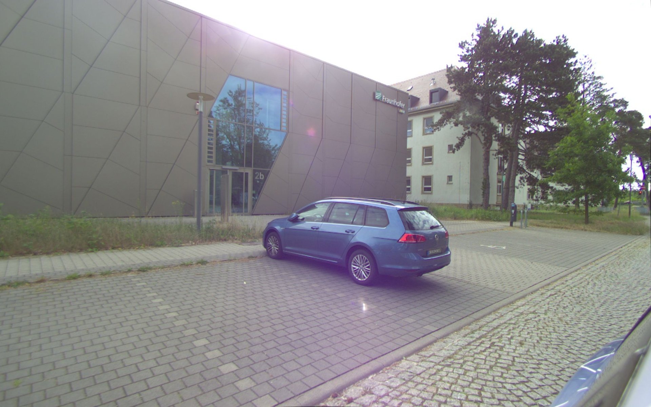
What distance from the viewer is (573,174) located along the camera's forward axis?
20.5 m

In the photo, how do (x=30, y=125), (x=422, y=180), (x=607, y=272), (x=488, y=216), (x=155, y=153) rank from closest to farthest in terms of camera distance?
(x=607, y=272) → (x=30, y=125) → (x=155, y=153) → (x=488, y=216) → (x=422, y=180)

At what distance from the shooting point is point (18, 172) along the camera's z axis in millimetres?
12585

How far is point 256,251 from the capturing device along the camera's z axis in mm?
8271

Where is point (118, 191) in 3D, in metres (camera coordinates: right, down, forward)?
(-8.86, -0.34, 14.71)

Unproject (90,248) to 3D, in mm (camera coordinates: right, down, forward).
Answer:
(-5270, 1067, 7701)

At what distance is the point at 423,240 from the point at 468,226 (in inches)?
528

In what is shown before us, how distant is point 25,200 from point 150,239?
7876 mm

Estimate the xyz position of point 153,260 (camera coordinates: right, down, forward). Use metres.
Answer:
(-3.44, 1.20, 6.92)

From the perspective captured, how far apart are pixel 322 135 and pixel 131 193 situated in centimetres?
1193

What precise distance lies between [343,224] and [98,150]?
1285 cm

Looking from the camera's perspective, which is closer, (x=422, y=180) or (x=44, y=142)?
(x=44, y=142)

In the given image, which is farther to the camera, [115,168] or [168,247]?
[115,168]

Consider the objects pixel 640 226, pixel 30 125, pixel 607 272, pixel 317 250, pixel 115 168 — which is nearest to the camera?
pixel 317 250

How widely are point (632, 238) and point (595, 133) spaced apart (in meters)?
8.13

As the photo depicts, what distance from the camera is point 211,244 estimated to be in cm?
907

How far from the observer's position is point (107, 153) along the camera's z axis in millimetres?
14451

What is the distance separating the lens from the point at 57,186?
13332 mm

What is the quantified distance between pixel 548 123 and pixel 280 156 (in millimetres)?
24004

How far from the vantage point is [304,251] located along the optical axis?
7.05 meters

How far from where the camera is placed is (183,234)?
9.38m

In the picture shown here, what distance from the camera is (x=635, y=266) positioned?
810cm

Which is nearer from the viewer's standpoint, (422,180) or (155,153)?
(155,153)
